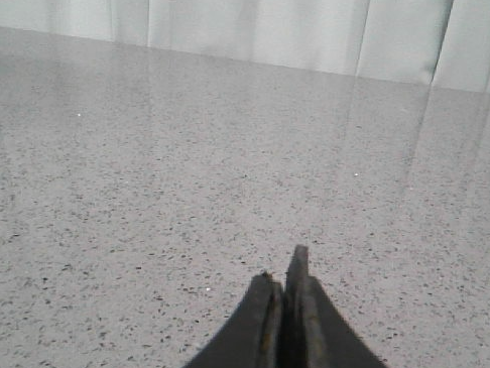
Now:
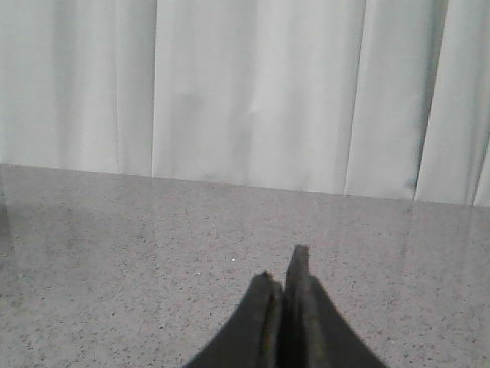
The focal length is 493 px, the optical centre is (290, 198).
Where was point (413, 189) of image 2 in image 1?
[431, 73]
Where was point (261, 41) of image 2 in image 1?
out of view
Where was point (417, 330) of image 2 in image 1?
[438, 182]
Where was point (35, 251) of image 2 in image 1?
[19, 93]
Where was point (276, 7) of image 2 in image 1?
out of view
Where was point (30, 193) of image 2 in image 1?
[15, 49]
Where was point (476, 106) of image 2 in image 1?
out of view
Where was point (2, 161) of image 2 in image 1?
out of view
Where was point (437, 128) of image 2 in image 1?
[463, 2]
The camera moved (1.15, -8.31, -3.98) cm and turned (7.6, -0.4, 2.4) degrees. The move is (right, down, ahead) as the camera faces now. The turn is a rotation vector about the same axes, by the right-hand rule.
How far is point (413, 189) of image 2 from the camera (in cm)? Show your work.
Same point in image 1: (431, 73)
Lens distortion: small
Without the rotation = (431, 73) rotated by (-7.6, 0.4, -2.4) degrees = (427, 135)
Parallax in y = 135 - 189 = -54 px
Pixels from centre = 135 - 198 = -63 px
Depth = (focal length * move down - pixels from centre * move ahead) / parallax = (493 * (-8.31) - (-63) * (-3.98)) / (-54) = (-4096.83 - 250.74) / (-54) = -4347.57 / (-54) = 80.5 cm
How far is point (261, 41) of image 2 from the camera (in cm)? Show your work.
Same point in image 1: out of view, so can't triangulate
Depth ~ 74.4 cm
